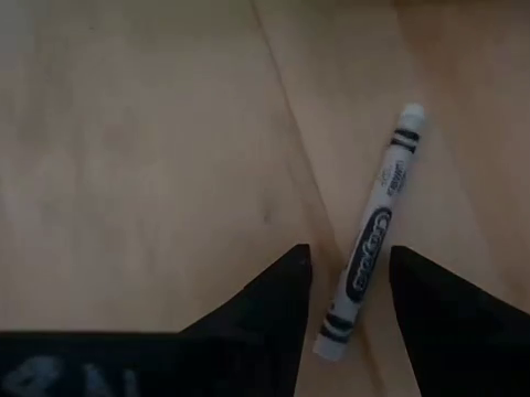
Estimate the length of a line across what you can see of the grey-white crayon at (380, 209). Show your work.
Real span: about 8.0 cm
Edges: (325, 359), (419, 104)
Span in pixels = sqrt((419 - 325)^2 + (359 - 104)^2) = 272 px
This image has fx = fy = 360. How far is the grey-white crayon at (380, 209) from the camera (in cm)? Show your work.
Distance = focal length * real span / span in pixels = 360 * 8.0 / 272 = 10.6 cm
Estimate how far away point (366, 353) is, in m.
0.10
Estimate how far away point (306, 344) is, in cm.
10.1
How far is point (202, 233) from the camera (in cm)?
10.3
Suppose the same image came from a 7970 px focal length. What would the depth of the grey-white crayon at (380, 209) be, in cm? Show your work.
Distance = focal length * real span / span in pixels = 7970 * 8.0 / 272 = 234.4 cm
